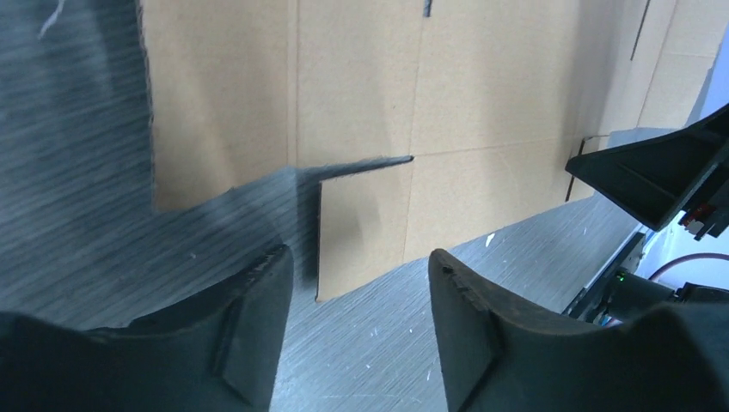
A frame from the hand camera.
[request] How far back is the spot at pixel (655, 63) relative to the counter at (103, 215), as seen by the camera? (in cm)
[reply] 24.3
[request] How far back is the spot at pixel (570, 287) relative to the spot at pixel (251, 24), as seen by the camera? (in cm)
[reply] 29.0
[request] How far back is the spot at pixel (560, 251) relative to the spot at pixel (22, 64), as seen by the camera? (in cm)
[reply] 26.5
